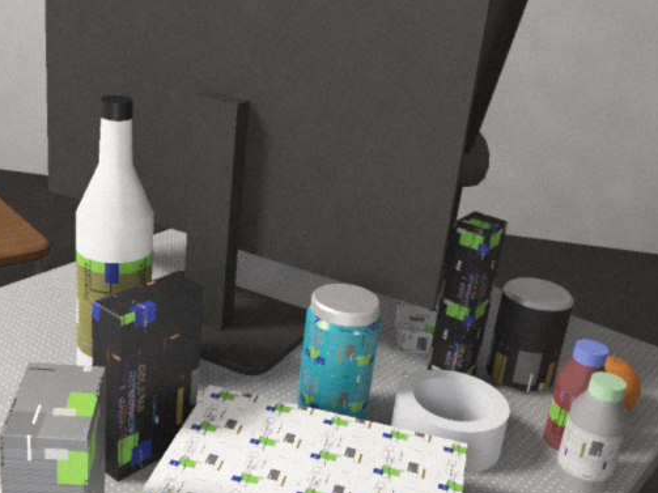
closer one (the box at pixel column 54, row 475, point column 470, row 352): the box at pixel column 54, row 475
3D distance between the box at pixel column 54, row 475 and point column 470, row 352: 53.5 cm
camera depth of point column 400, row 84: 85.9 cm
